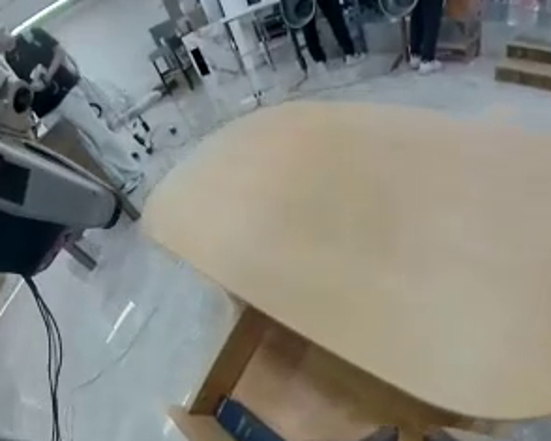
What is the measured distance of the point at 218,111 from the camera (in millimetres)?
2931

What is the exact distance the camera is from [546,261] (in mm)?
199

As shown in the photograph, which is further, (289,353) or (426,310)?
(289,353)

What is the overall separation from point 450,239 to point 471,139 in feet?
0.754

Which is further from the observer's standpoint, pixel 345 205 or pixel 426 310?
pixel 345 205

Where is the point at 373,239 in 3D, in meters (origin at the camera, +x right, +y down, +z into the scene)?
(0.114, 0.020, 0.329)

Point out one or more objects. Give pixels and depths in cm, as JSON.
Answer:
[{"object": "drawer", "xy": [295, 383], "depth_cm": 36.4}]

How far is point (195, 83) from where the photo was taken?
4937mm

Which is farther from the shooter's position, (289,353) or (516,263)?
(289,353)

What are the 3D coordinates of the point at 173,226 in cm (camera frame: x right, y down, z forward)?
(-19.4, 0.7, 58.6)

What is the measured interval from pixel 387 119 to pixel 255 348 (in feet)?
1.580

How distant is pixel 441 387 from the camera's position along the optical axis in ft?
0.577

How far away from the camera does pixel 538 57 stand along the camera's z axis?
135.5cm

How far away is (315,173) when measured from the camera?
49.1 cm

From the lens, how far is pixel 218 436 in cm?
34.1

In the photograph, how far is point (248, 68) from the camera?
13.496 feet

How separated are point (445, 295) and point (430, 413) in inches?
5.91

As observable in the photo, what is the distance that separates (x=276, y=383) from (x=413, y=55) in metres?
2.457
